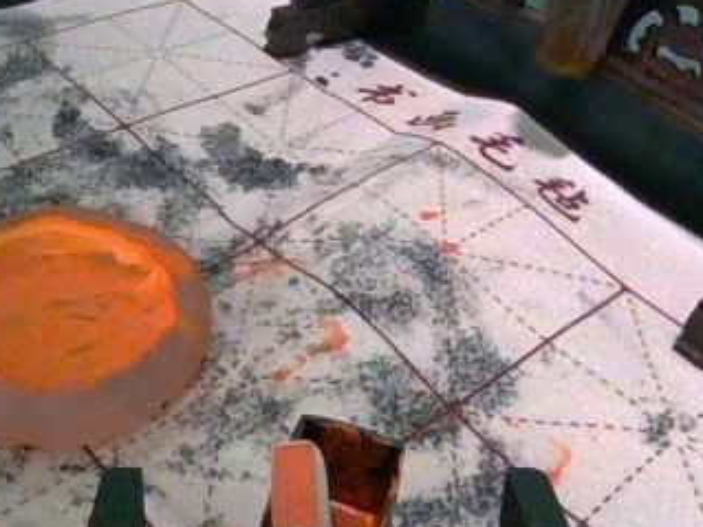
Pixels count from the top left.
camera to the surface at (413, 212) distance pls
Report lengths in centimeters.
34.3 centimeters.
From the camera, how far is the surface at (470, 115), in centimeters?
40.4 centimeters.
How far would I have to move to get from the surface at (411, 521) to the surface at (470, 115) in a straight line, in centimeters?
21.3 centimeters.
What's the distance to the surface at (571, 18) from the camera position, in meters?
0.323 meters.
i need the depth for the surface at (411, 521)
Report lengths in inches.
9.8 inches.
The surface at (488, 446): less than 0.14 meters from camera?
No.
